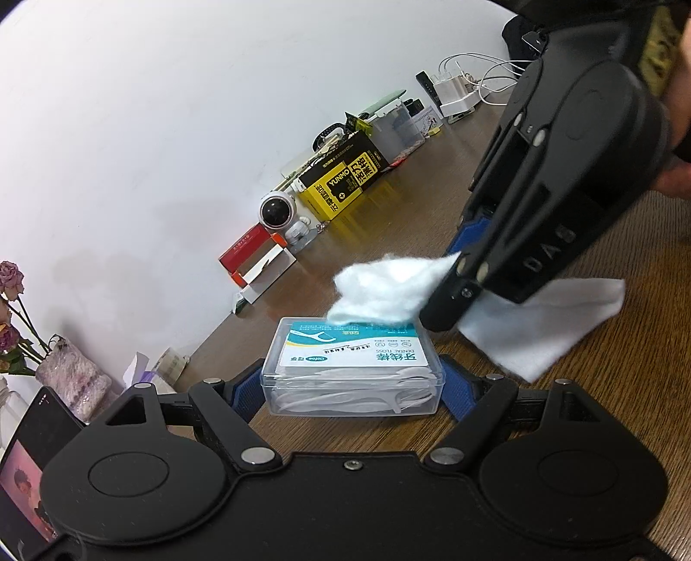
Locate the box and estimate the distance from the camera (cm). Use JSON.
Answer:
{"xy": [352, 367], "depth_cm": 12.4}

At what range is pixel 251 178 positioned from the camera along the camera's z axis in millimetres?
569

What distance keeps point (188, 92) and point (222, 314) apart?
446 mm

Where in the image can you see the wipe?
(384, 286)

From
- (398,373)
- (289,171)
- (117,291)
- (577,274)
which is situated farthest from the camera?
(289,171)

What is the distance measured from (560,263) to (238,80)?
0.674 meters

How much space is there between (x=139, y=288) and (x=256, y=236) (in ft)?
0.818

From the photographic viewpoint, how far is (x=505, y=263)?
96mm

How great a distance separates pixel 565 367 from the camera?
0.119 m

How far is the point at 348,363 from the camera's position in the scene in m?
0.127

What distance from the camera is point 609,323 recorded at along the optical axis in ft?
0.384

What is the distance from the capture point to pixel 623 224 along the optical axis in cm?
14.6

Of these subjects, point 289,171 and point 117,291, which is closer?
point 117,291

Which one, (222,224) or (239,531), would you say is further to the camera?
(222,224)

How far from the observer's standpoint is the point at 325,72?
60.3 cm

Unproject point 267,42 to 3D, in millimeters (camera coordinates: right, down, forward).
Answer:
(-190, -533, 533)

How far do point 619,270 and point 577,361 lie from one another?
61 millimetres

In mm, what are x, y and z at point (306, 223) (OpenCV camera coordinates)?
(-87, -116, 565)

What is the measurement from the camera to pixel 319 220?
58.4 centimetres
